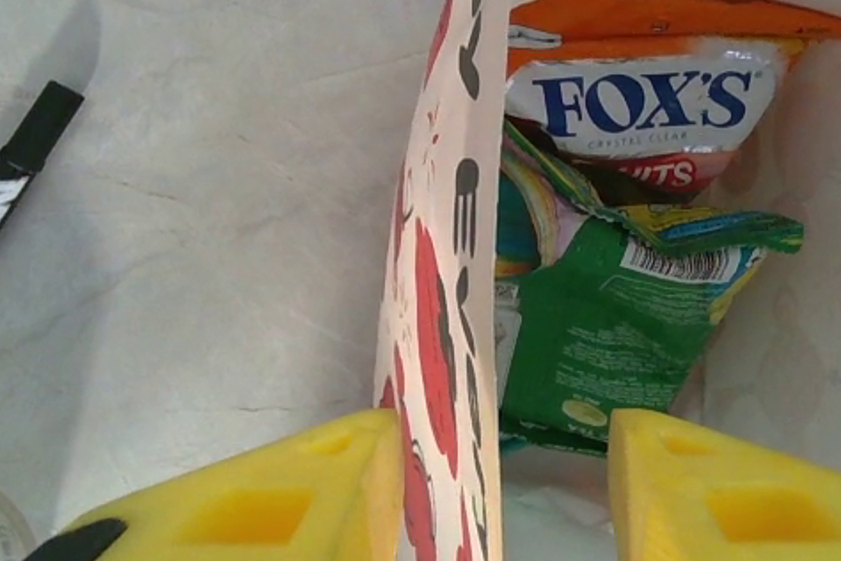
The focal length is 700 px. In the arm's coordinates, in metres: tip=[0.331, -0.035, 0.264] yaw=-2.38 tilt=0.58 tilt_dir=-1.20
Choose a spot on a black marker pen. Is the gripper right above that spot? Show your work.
Black marker pen: at (6, 190)
Spot straight below the gripper: (377, 299)
Offset right in the image ≈ -0.153 m
Offset up in the image ≈ 0.051 m
Image right, in the arm's axes = (cos(yaw), sin(yaw)) = (cos(-2.38), sin(-2.38)) = (-0.724, -0.690)
Image up, in the arm's axes = (-sin(yaw), cos(yaw)) = (0.690, -0.724)
Move = offset right × image right + offset up × image up = -0.153 × (-0.724, -0.690) + 0.051 × (0.690, -0.724) = (0.146, 0.069) m
New position = tip + move = (0.331, -0.035) + (0.146, 0.069) = (0.477, 0.034) m
Length of the move = √(0.146² + 0.069²) = 0.161 m
Lined up (within 0.02 m)? 0.161 ≥ 0.02, so no
